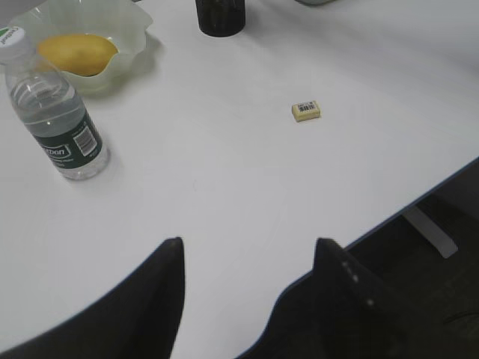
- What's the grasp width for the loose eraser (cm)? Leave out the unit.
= 2.4
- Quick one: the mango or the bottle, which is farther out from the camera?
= mango
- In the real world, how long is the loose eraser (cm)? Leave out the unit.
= 3.5
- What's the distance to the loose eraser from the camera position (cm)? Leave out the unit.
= 46.6
